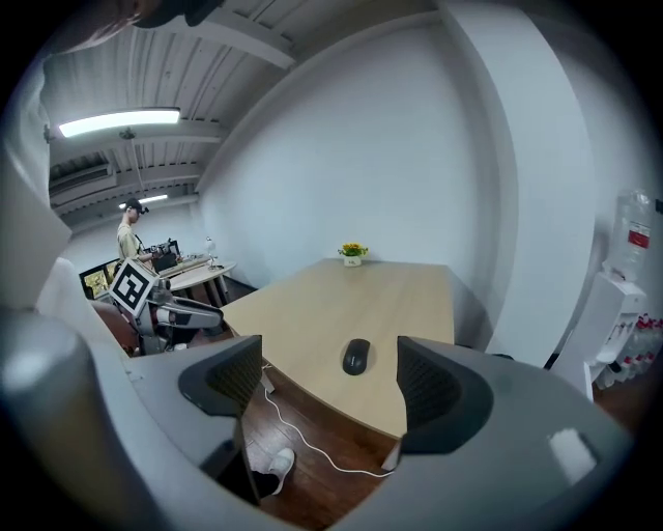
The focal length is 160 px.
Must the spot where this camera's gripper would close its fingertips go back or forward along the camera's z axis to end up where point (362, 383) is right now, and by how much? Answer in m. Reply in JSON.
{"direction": "forward", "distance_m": 0.203}

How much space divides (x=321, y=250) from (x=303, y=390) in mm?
1211

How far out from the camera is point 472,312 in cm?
85.4

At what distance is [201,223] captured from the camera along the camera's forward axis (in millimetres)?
3694

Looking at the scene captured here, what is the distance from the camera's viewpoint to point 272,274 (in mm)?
2039

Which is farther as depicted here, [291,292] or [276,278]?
[276,278]

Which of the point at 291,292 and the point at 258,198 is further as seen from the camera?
the point at 258,198

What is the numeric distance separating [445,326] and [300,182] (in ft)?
4.948

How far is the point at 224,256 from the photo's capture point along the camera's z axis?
3.026m

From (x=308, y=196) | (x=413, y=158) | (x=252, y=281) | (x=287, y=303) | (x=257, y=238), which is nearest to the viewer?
(x=287, y=303)

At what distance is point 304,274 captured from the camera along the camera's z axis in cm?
111.9

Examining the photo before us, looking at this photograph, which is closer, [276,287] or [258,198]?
[276,287]

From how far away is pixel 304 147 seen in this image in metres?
1.238

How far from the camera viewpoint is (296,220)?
4.994 feet

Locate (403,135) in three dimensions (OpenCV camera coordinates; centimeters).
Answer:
(47.4, -84.7, 81.3)

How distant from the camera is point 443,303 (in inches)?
21.20

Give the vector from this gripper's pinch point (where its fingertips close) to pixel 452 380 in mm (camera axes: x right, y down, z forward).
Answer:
(50, -11, -67)

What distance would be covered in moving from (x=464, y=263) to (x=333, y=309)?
0.895m

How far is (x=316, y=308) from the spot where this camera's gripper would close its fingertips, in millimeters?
575

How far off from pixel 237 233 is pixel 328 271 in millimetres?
2059

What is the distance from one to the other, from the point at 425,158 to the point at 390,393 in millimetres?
1179

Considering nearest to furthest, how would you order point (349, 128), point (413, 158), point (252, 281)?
point (413, 158)
point (349, 128)
point (252, 281)

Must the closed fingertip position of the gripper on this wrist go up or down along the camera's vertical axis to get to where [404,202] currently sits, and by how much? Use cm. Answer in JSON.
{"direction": "up", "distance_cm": 45.6}

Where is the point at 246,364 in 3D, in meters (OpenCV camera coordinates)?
(-0.044, 0.052, 0.066)

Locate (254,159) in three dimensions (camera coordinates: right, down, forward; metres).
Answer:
(-0.994, -1.329, 1.667)

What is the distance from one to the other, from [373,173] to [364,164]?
10.4cm

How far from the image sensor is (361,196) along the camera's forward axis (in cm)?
110.6
